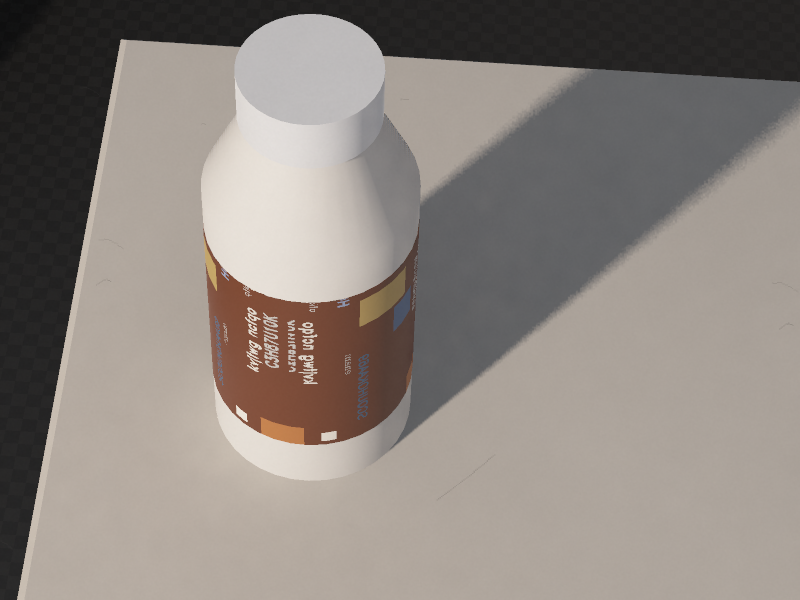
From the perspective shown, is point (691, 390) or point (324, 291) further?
point (691, 390)

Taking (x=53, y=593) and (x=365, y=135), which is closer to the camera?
(x=365, y=135)

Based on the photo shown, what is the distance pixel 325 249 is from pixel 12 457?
2.771 feet

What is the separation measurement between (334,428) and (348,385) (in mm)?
16

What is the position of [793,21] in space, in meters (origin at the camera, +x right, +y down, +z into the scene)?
(0.253, -0.179, 1.509)

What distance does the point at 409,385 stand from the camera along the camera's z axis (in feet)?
1.786

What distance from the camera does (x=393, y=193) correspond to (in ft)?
1.583

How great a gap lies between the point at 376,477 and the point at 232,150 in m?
0.101

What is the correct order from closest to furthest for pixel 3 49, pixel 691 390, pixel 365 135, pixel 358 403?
pixel 365 135 → pixel 358 403 → pixel 691 390 → pixel 3 49

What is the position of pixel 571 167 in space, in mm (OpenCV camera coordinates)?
(44, -34, 603)

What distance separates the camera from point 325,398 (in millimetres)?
517

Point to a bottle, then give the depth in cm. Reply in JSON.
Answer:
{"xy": [311, 254], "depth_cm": 47.8}

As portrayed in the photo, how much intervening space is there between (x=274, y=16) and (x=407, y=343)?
998mm

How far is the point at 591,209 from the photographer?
23.42 inches

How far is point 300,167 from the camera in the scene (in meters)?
0.467

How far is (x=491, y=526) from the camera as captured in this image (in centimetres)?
53.7

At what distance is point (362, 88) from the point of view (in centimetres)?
46.3

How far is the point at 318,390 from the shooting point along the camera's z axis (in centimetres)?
51.4
